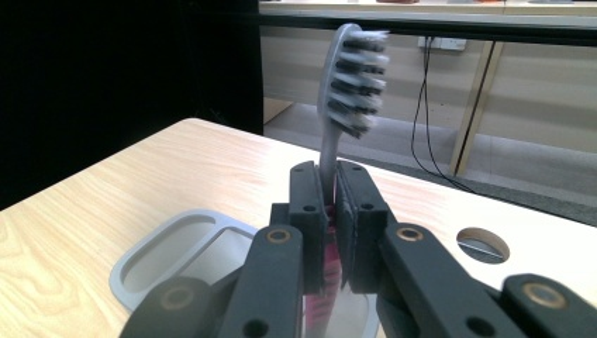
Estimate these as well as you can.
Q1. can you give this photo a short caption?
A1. a robot gripper holds a toothbrush upright above a wooden table.

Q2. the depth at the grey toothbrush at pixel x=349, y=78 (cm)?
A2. The depth is 8.9 cm.

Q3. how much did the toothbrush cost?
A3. i can't tell what it cost from the photo.

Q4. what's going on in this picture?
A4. a dark gripper is holding a grey toothbrush with its bristles up, over a light wood table with a pale divided tray on it.

